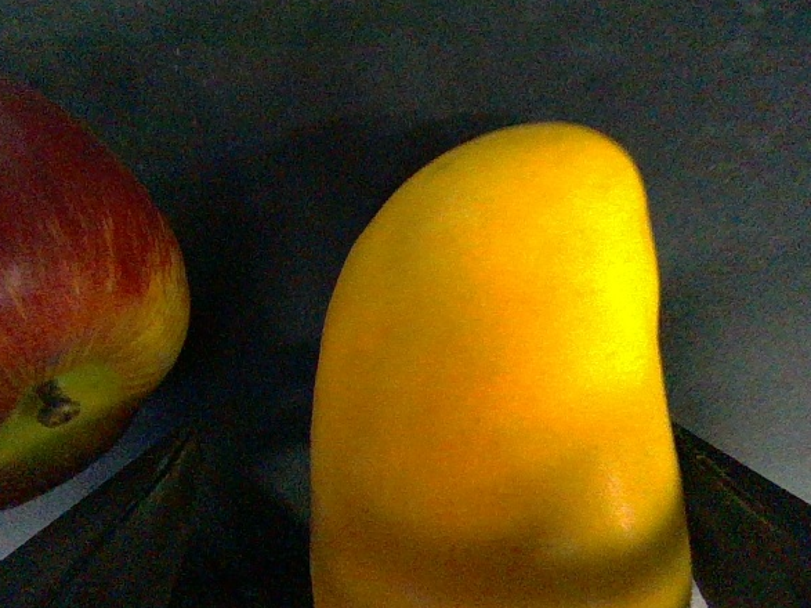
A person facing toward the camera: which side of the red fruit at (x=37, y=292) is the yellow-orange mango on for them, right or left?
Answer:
left
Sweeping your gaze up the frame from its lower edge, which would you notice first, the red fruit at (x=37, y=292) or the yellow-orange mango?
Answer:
the yellow-orange mango
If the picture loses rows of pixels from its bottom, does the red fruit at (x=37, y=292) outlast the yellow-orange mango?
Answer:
yes
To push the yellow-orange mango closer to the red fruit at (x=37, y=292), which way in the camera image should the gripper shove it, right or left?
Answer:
left
